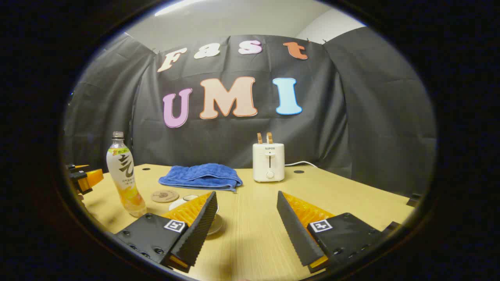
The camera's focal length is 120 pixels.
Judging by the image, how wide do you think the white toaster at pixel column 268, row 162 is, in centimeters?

12.5 cm, roughly.

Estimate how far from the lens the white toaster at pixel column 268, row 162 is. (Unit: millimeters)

472 mm.

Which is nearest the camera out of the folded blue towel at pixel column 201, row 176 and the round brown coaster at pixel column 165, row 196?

The round brown coaster is closer to the camera.

